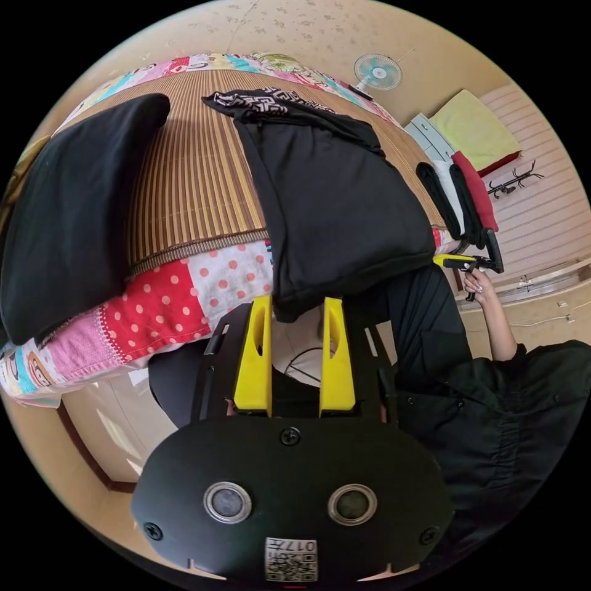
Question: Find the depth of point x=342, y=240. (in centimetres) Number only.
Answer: 26

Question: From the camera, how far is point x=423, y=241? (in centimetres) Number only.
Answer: 33

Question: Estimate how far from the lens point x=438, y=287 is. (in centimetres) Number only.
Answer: 42

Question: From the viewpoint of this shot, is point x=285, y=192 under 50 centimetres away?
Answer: Yes.

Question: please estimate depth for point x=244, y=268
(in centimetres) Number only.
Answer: 20

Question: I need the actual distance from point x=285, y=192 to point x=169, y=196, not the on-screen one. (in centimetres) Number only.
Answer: 17

